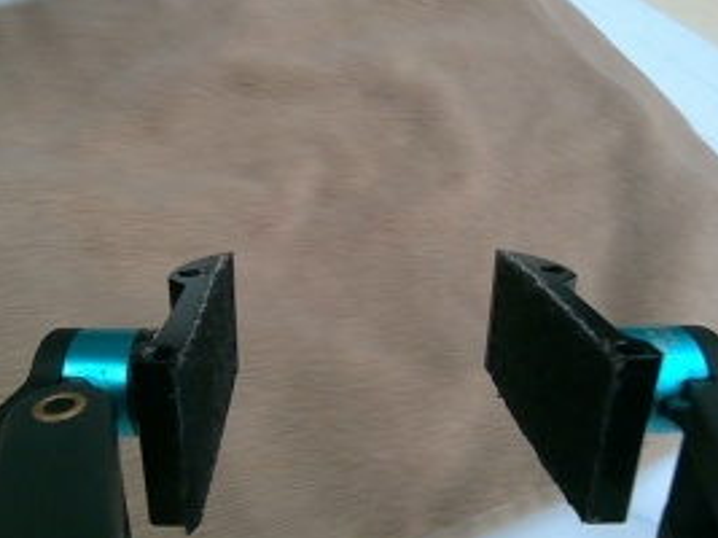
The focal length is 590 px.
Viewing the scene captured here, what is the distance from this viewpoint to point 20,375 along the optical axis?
19.9cm

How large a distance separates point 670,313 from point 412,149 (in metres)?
0.119

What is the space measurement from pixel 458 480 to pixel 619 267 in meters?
0.107

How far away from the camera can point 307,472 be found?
0.190 m

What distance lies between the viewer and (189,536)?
0.580ft

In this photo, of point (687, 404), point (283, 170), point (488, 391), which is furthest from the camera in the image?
point (283, 170)

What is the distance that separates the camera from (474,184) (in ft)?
0.825

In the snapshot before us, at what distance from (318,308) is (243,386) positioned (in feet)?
0.133

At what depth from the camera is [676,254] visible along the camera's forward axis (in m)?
0.241

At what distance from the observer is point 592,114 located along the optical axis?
10.89 inches

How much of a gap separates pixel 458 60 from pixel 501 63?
0.021 meters

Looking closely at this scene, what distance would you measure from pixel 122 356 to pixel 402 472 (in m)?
0.135

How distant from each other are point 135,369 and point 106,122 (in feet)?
0.739

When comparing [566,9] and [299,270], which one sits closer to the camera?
[299,270]

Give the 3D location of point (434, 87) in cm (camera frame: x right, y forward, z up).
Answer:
(3.4, 27.8, 8.4)

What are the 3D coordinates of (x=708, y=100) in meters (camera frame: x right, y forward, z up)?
(0.160, 0.285, 0.077)

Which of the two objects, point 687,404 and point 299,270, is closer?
point 687,404

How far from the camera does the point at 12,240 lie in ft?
0.744

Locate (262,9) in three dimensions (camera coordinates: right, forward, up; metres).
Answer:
(-0.051, 0.305, 0.137)

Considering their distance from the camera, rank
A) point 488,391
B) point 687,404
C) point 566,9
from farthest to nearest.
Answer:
1. point 566,9
2. point 488,391
3. point 687,404

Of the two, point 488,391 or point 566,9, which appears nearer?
point 488,391

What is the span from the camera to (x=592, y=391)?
0.082m

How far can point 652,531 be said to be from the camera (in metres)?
0.189
